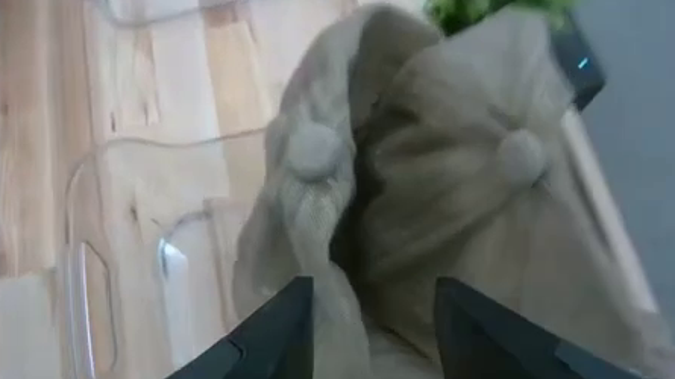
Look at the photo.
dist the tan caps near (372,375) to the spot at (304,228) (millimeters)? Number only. 47
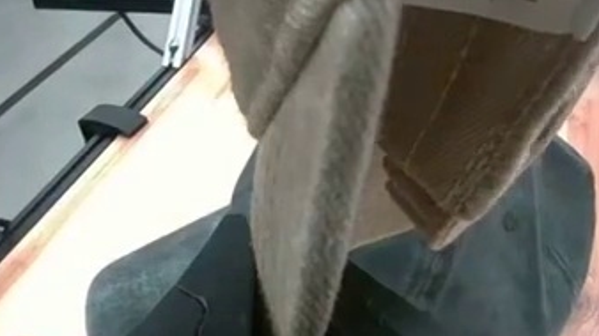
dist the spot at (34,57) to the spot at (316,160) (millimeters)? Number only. 2670
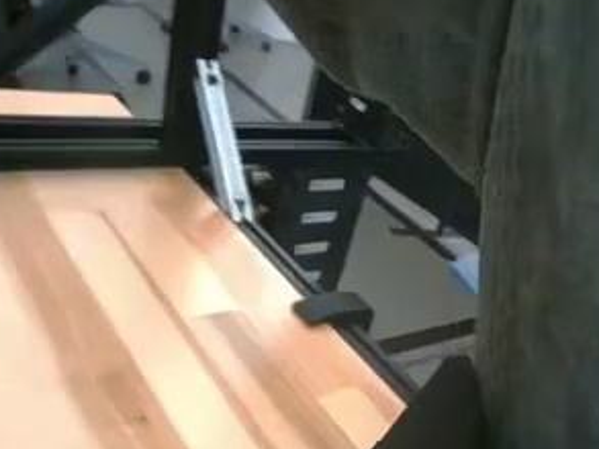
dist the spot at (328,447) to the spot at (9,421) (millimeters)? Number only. 167
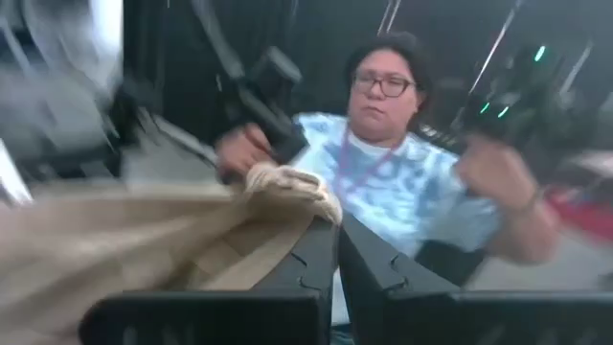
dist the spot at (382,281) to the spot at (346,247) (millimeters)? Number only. 27
